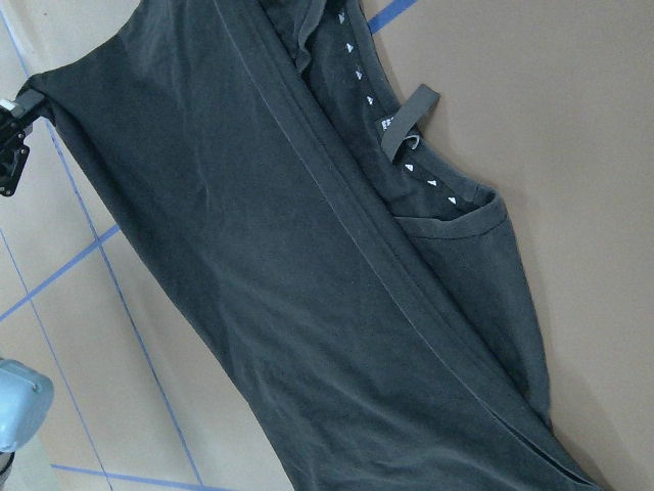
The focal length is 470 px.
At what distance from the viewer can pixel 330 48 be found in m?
0.353

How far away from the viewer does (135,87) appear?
1.697 ft

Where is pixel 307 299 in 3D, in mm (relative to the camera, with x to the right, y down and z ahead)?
(-19, 50, 431)

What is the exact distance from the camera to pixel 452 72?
1.000 ft

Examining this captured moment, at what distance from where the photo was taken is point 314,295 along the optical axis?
424 millimetres

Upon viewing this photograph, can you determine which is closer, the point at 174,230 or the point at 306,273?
the point at 306,273

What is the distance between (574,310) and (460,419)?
12.9 centimetres

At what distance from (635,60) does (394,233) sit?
18.0 centimetres

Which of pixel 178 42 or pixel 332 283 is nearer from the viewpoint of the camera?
pixel 332 283

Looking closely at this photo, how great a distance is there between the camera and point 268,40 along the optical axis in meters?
0.379

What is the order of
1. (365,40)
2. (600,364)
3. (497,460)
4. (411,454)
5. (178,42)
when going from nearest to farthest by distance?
(600,364) → (365,40) → (497,460) → (411,454) → (178,42)

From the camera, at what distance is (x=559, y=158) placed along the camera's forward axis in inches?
11.01

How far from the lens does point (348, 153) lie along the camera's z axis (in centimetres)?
36.4

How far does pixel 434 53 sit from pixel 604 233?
0.503 ft

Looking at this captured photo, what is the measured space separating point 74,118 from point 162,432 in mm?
469

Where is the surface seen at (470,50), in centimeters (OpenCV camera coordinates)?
(8.9, -12.0, 29.4)

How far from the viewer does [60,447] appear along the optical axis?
1091 mm

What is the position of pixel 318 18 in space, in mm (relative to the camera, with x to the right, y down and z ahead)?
(-7, -167, 350)

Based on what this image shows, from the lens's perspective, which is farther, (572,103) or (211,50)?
(211,50)

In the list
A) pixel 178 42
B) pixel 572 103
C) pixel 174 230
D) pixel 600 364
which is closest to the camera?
pixel 572 103

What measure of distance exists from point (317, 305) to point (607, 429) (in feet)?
0.771

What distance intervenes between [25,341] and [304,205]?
939 mm

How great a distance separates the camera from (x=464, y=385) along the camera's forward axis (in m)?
0.355
